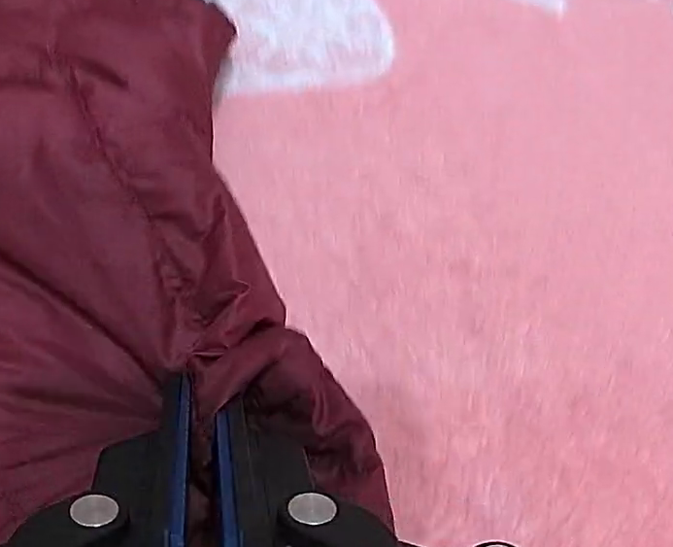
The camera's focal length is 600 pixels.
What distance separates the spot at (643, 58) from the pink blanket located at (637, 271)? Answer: About 13.2 cm
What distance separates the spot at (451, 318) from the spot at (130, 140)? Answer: About 9.2 cm
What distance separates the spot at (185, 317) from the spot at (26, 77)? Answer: About 8.2 cm
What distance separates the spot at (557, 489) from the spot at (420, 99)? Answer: About 13.6 cm
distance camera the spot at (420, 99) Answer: About 20.5 cm
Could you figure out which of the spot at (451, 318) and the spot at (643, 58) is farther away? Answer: The spot at (643, 58)
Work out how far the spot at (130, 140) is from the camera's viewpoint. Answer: About 13.2 cm
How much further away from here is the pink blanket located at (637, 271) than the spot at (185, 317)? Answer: About 5.0 cm
